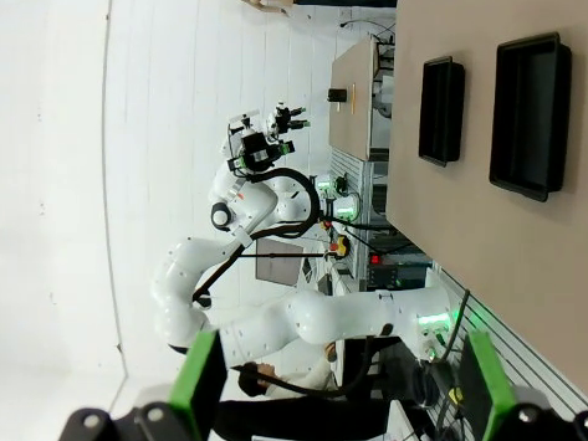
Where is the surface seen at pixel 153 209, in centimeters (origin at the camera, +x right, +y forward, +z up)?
(-108.7, 332.5, 8.4)

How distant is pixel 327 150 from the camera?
11.348 ft

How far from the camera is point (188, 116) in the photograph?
10.632 ft

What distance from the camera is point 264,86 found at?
10.818 ft

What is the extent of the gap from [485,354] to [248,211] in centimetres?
104.9

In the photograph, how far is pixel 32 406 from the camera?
2.620 m

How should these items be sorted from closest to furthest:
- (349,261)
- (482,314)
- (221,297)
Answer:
(482,314) < (349,261) < (221,297)

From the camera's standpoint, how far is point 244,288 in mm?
3667

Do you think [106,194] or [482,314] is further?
[106,194]

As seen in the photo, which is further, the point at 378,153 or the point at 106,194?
the point at 106,194

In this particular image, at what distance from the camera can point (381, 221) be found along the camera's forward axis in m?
2.186

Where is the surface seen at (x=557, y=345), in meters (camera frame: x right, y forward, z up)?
(0.302, 0.437, -0.148)

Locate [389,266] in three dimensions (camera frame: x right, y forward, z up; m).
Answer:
(0.524, 2.397, -0.254)

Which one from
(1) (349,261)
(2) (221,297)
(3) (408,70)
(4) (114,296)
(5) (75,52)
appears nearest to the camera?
(3) (408,70)

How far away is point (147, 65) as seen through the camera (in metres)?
3.108

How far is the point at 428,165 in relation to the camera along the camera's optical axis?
86.4 cm

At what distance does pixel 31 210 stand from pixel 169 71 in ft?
5.097

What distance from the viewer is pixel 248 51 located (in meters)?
3.225

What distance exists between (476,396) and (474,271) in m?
0.613

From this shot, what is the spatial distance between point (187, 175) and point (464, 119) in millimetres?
2855

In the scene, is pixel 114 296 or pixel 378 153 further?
pixel 114 296

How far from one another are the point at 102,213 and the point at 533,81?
130.04 inches

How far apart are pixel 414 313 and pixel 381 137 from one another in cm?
134.7
